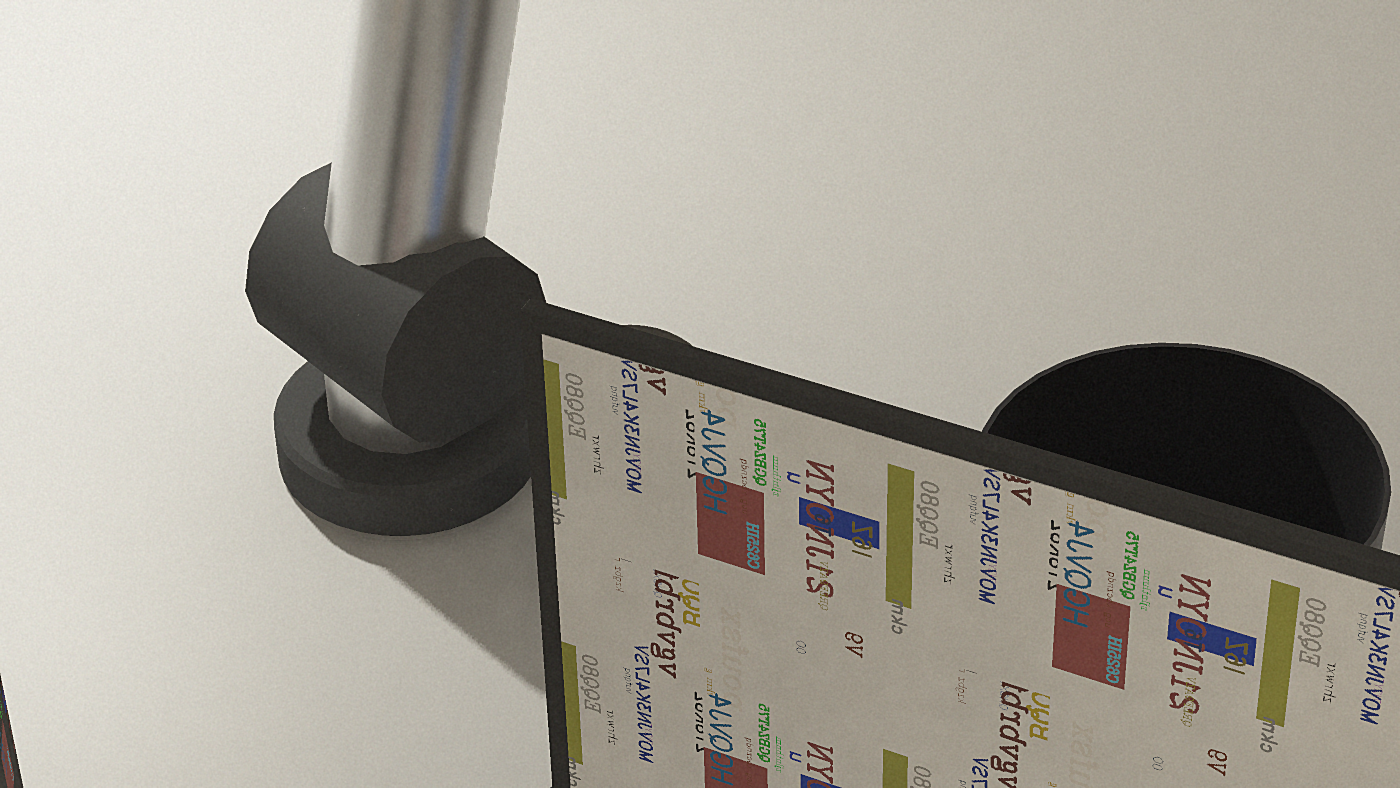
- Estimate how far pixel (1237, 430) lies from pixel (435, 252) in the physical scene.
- It's about 0.42 meters.
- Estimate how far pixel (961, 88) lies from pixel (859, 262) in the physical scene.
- It's about 0.19 meters.
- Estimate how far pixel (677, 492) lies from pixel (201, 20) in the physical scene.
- It's about 1.02 meters.
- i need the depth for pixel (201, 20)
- It's roughly 2.24 meters from the lens.
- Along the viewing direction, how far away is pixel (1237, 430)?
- I'd say 1.81 meters.
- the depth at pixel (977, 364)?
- Looks like 1.96 meters.
